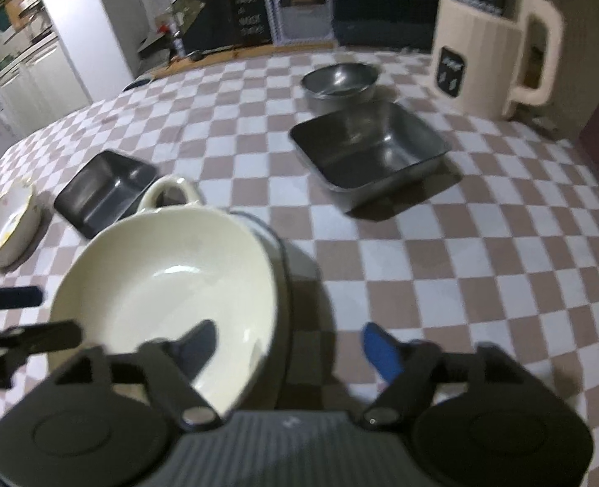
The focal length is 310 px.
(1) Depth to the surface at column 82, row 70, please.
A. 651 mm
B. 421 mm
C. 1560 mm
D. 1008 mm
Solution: C
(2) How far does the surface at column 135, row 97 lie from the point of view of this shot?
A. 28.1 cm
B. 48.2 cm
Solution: B
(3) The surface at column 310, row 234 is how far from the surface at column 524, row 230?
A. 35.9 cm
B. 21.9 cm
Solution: B
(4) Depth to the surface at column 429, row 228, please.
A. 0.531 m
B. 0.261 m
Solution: B
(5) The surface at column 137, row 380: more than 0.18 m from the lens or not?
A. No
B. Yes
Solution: A
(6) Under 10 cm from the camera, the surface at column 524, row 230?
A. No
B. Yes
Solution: A
